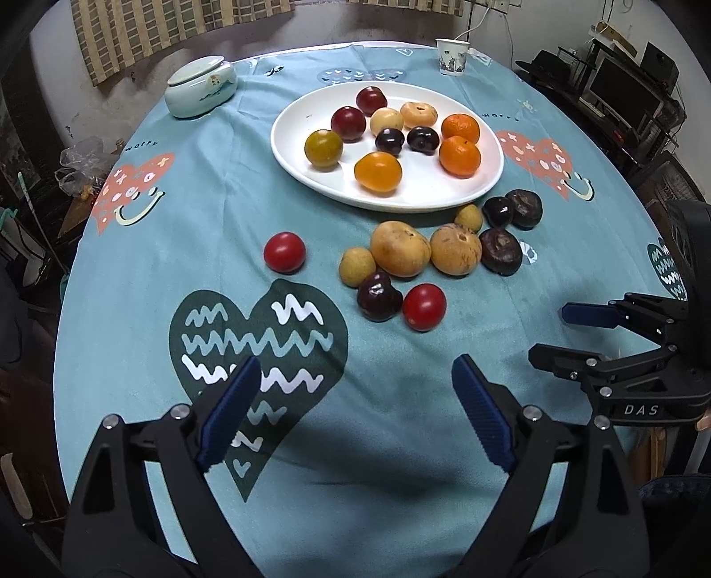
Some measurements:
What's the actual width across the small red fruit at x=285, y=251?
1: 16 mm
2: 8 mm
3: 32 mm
3
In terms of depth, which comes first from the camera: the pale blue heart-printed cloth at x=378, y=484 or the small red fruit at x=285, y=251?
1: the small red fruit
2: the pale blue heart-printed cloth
2
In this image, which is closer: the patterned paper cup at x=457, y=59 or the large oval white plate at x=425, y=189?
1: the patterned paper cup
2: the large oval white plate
2
